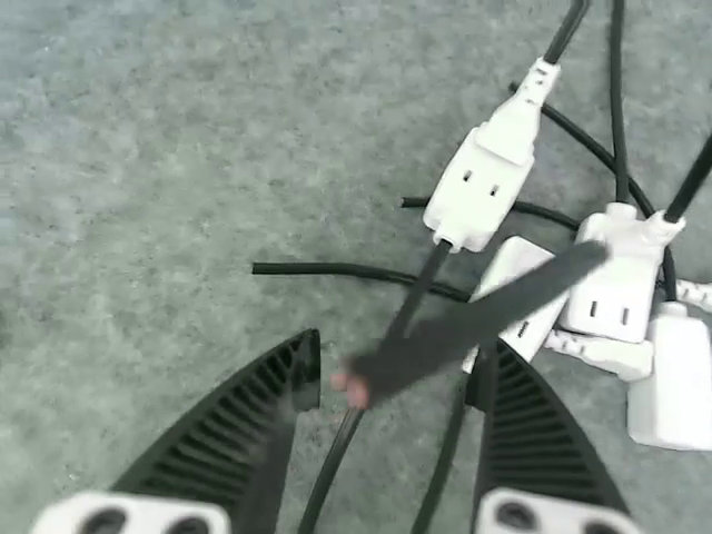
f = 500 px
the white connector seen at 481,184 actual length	3 inches.
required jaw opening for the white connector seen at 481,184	1 inch.
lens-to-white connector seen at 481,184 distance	8 inches.
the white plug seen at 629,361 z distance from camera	8 inches.
